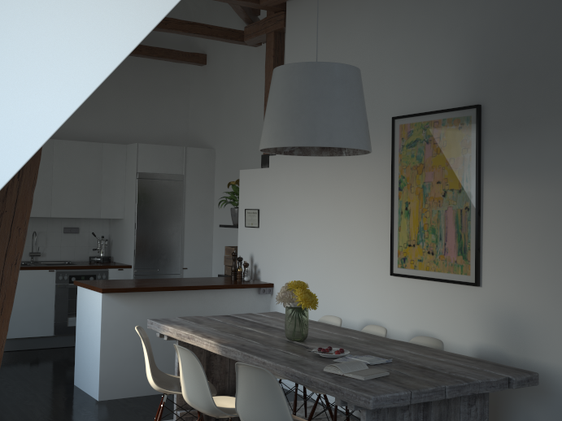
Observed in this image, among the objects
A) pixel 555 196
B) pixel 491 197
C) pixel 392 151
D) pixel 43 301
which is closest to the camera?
pixel 555 196

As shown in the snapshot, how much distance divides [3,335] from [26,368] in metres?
5.70

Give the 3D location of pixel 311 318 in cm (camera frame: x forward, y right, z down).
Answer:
(626, 26, 92)

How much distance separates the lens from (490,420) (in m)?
4.70

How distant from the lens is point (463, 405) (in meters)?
3.80

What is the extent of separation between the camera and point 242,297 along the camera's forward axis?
661 cm

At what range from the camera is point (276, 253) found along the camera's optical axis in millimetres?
6715

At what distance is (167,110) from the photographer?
9477mm

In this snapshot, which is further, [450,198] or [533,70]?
[450,198]

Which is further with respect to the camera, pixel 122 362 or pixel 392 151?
pixel 122 362

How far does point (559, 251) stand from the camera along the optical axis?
4.33m

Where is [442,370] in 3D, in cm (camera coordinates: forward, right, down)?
(380, 83, 82)

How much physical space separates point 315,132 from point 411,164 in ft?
4.40

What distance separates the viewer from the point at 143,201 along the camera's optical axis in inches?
333

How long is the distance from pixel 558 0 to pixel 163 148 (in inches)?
208

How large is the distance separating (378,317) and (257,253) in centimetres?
176

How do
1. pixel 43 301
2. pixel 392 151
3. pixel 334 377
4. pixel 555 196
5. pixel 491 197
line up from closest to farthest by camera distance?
1. pixel 334 377
2. pixel 555 196
3. pixel 491 197
4. pixel 392 151
5. pixel 43 301

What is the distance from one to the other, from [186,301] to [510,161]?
3.02 metres

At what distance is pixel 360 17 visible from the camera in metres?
5.81

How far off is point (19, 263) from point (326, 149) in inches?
131

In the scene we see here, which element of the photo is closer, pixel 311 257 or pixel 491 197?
pixel 491 197

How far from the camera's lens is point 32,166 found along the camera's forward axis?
5.47ft

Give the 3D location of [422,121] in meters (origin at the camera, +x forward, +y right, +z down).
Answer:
(5.19, 1.00, -0.63)
